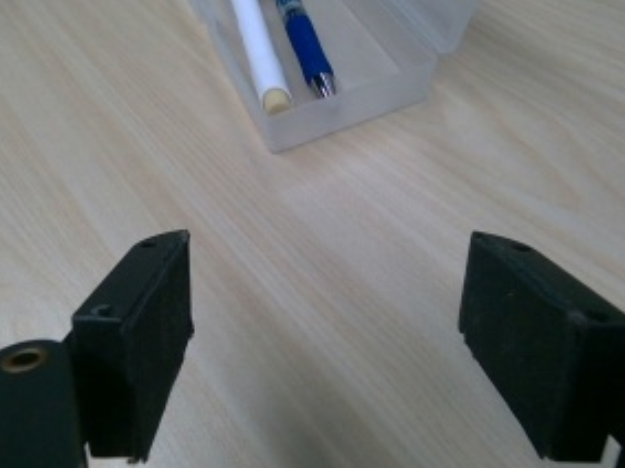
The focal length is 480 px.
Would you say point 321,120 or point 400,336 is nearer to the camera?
point 400,336

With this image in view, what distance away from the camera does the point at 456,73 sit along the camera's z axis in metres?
0.205

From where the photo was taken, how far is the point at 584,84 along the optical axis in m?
0.200

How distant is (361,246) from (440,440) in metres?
0.063

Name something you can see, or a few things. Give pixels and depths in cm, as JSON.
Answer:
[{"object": "pencil case", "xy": [365, 100], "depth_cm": 18.2}]

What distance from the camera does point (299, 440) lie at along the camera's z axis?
132mm

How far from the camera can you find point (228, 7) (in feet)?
0.760

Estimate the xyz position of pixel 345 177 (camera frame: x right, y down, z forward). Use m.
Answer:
(0.012, -0.021, 0.178)

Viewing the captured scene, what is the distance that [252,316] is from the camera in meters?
0.150

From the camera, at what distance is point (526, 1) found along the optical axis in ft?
0.750

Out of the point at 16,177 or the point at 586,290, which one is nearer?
the point at 586,290

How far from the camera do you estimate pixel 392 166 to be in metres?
0.180

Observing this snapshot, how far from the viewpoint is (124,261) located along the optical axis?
0.082m

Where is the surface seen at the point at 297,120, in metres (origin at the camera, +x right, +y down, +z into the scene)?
(-0.006, -0.041, 0.175)

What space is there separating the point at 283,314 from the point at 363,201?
5.0 centimetres

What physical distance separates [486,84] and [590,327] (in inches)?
6.08

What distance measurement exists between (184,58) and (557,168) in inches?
6.33

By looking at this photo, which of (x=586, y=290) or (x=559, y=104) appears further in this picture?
(x=559, y=104)
